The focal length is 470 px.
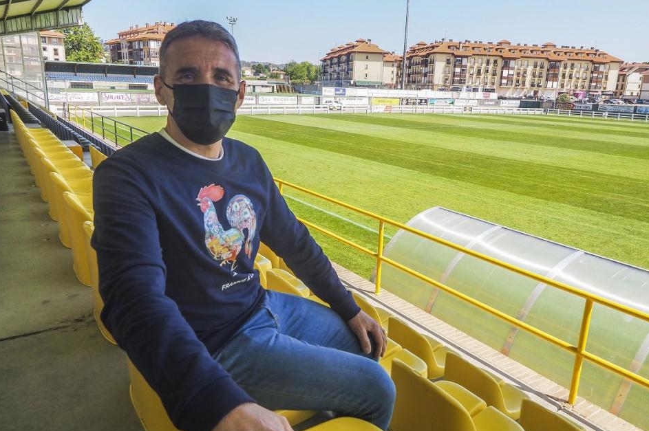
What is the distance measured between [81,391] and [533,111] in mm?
65707

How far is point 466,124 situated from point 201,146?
131ft

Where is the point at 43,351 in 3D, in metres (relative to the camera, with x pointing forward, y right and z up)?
(2.74, -1.62, -0.78)

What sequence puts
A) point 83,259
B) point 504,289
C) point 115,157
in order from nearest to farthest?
point 115,157 < point 83,259 < point 504,289

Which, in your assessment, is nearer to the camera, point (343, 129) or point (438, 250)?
point (438, 250)

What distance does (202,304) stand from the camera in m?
1.52

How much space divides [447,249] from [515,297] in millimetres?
1216

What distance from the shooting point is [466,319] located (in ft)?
19.0

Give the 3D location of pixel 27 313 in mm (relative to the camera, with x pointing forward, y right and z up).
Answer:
(3224, -2014, -663)

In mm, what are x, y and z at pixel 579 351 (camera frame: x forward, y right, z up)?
(3533, 1912, -1019)

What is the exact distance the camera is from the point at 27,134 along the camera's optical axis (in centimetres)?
774

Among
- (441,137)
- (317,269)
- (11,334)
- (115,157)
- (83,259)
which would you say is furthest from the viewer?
(441,137)

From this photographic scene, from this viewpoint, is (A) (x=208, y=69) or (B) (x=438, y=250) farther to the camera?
(B) (x=438, y=250)

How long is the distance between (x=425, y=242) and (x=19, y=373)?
5143 mm

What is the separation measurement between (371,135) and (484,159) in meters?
8.86

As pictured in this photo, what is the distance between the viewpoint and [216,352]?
1512mm

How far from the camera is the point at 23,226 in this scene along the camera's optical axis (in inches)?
204

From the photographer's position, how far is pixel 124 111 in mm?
34954

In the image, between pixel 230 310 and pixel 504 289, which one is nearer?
pixel 230 310

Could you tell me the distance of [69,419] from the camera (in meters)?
2.17

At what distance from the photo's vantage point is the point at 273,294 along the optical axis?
1.89m

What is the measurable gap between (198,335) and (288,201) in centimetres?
1076

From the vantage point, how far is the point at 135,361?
1.14 metres
